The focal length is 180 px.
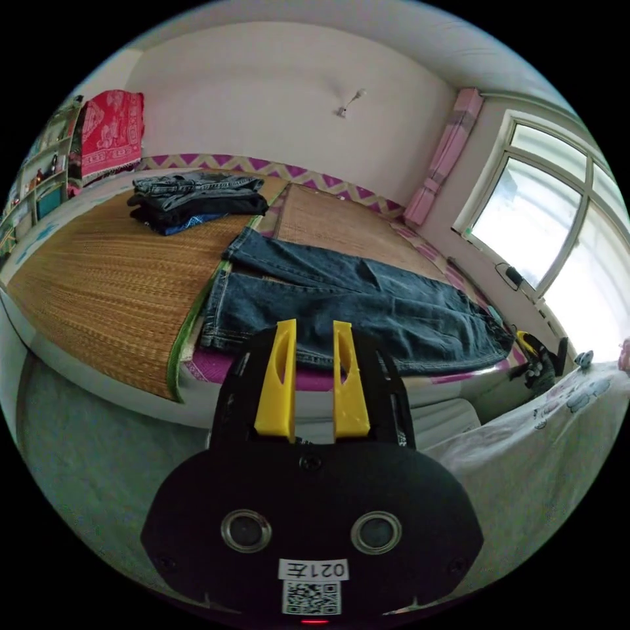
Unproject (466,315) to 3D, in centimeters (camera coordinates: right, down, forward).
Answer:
(53.8, -1.9, 55.1)

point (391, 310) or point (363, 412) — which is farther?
point (391, 310)

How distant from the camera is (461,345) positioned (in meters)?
0.446

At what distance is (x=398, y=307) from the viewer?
0.430 meters

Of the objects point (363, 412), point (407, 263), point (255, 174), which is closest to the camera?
point (363, 412)

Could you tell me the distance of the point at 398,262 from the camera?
0.745m

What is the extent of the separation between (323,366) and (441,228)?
2091 millimetres

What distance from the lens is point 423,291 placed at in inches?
24.16

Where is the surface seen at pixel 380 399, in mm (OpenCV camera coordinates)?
(26, 33, 72)

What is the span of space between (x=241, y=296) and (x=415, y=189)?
254.8cm

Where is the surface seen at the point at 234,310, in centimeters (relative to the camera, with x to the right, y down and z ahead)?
(-12.6, -1.5, 26.4)

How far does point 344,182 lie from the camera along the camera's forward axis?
1733mm

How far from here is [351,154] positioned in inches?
59.49

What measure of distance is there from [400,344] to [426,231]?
201.2 cm

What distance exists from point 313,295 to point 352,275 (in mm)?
188

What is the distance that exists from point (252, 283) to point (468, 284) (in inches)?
60.65

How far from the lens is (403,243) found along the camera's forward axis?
108.9 centimetres

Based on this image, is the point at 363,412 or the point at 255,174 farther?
the point at 255,174

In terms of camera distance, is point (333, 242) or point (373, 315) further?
point (333, 242)

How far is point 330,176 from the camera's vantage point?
167.4 centimetres

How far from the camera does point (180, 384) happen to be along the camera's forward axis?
20.8 centimetres

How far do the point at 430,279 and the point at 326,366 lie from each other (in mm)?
699

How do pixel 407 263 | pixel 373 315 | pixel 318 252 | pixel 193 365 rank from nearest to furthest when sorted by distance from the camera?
pixel 193 365
pixel 373 315
pixel 318 252
pixel 407 263
